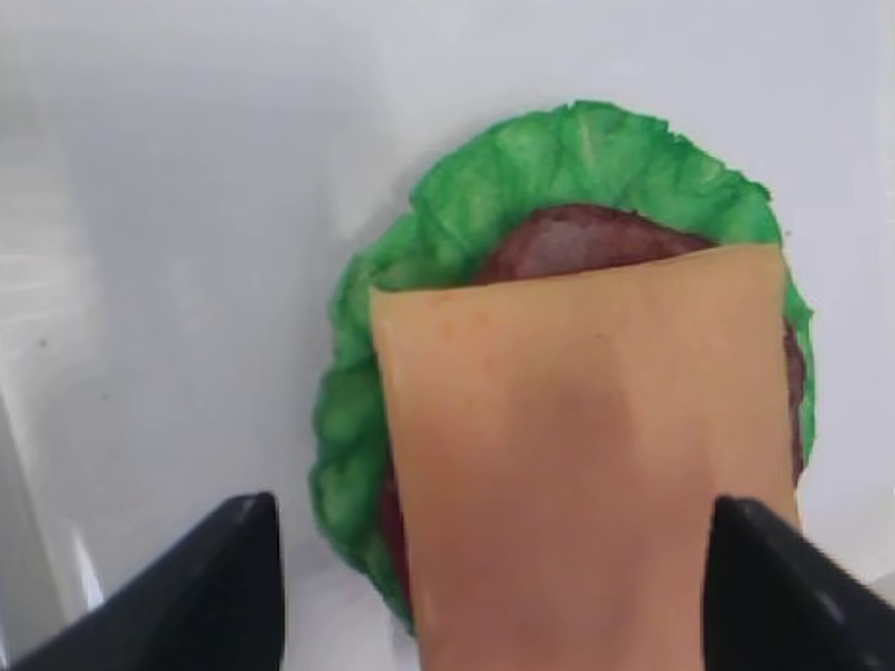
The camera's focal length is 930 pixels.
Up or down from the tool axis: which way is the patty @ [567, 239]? Up.
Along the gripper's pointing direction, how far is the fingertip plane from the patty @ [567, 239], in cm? About 5.7 centimeters.
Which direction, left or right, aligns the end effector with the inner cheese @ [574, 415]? Right.
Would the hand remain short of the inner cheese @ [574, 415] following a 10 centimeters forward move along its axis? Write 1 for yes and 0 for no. 0
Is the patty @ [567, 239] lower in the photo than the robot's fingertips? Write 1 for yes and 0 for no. 0.
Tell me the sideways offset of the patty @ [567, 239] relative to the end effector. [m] Right 0.013 meters.
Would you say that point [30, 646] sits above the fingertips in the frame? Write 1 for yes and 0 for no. 0.
